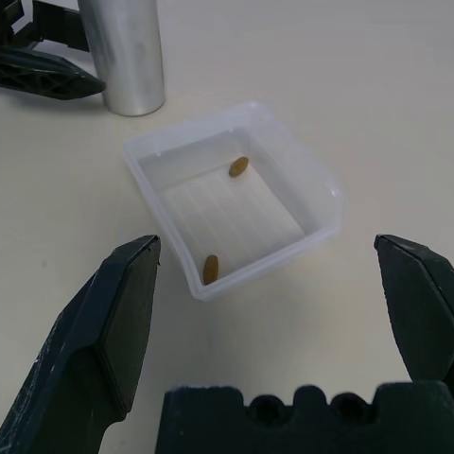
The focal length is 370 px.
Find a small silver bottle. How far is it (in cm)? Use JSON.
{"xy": [121, 27], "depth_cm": 25.9}
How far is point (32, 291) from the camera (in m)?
0.22
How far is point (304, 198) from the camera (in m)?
0.27
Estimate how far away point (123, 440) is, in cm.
18.0
